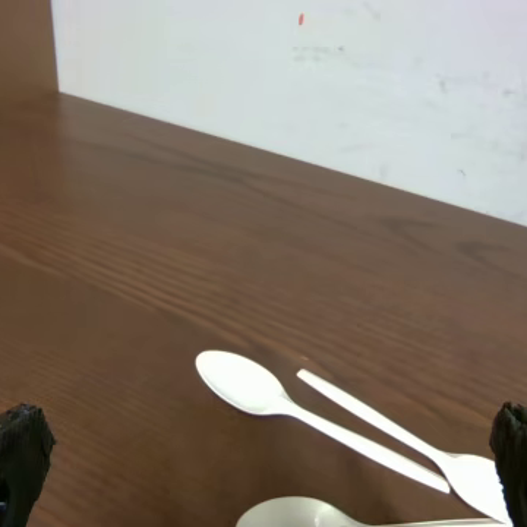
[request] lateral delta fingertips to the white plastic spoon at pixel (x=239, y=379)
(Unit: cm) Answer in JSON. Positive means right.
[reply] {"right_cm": -1.7}
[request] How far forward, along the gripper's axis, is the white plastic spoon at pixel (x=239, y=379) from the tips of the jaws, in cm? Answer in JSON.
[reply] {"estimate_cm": 16.8}
